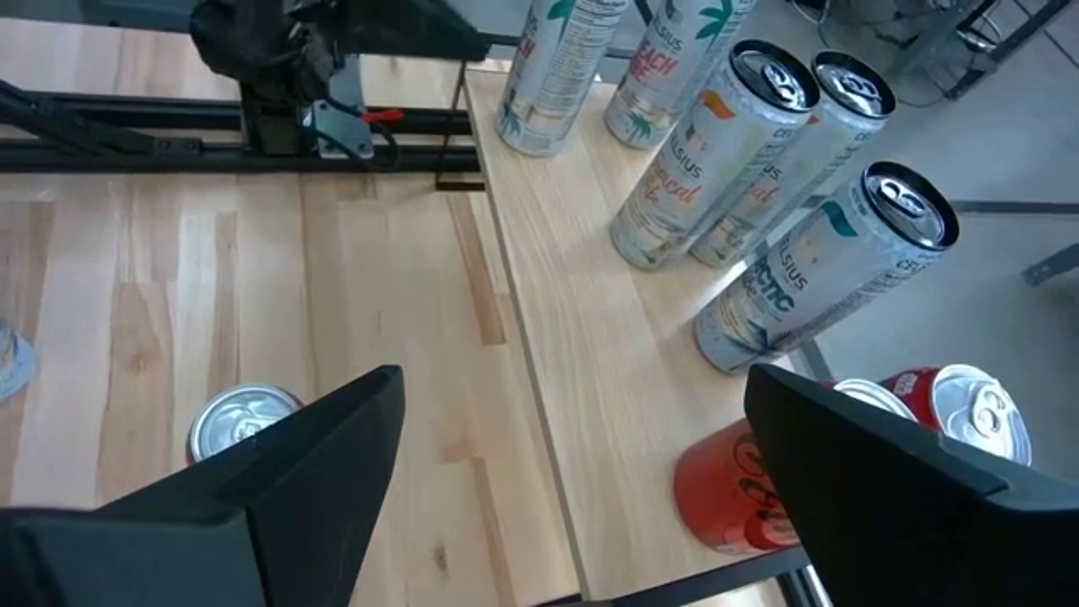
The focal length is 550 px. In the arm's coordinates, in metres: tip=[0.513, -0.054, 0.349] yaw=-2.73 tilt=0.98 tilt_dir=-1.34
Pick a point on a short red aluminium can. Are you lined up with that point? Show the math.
Short red aluminium can: at (961, 403)
Going straight down, the gripper lands at: (426, 589)
Offset right in the picture ≈ 0.212 m
Offset up in the picture ≈ 0.054 m
Picture right, in the arm's axes = (cos(yaw), sin(yaw)) = (cos(-2.73), sin(-2.73)) = (-0.916, -0.400)
Picture up, in the arm's axes = (-sin(yaw), cos(yaw)) = (0.400, -0.916)
Move = offset right × picture right + offset up × picture up = 0.212 × (-0.916, -0.400) + 0.054 × (0.400, -0.916) = (-0.173, -0.134) m
Target = tip + move = (0.513, -0.054) + (-0.173, -0.134) = (0.340, -0.188) m
Distance to move = √((-0.173)² + (-0.134)²) = 0.219 m
Lined up (within 0.02 m)? 0.219 ≥ 0.02, so no
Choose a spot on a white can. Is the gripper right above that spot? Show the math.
White can: at (759, 98)
Going straight down, the gripper lands at: (426, 589)
Offset right in the picture ≈ 0.115 m
Offset up in the picture ≈ 0.189 m
Picture right, in the arm's axes = (cos(yaw), sin(yaw)) = (cos(-2.73), sin(-2.73)) = (-0.916, -0.400)
Picture up, in the arm's axes = (-sin(yaw), cos(yaw)) = (0.400, -0.916)
Move = offset right × picture right + offset up × picture up = 0.115 × (-0.916, -0.400) + 0.189 × (0.400, -0.916) = (-0.030, -0.219) m
Target = tip + move = (0.513, -0.054) + (-0.030, -0.219) = (0.483, -0.273) m
Distance to move = √((-0.030)² + (-0.219)²) = 0.221 m
Lined up (within 0.02 m)? 0.221 ≥ 0.02, so no
